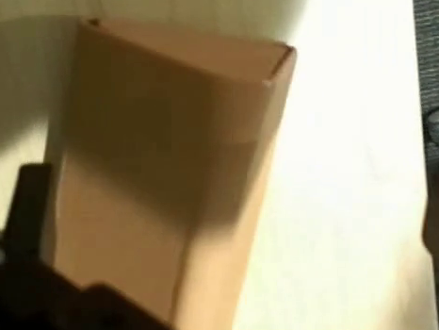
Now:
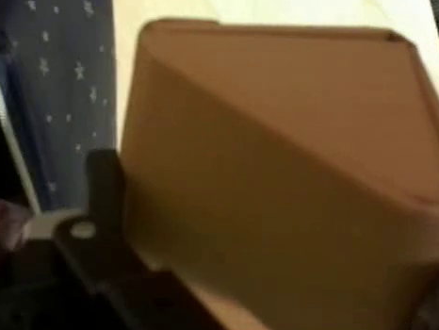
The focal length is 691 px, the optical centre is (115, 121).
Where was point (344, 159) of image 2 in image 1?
moved
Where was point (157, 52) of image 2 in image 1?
moved
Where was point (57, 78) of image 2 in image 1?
out of view
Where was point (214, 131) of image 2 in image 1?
moved
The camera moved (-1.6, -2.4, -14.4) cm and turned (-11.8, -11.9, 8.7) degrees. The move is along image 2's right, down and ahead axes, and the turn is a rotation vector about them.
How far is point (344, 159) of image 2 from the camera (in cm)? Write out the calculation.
Match in image 1: it moved, so can't triangulate
Depth by eye ≈ 11.1 cm
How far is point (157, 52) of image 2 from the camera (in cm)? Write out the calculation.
Match in image 1: it moved, so can't triangulate
Depth by eye ≈ 13.6 cm
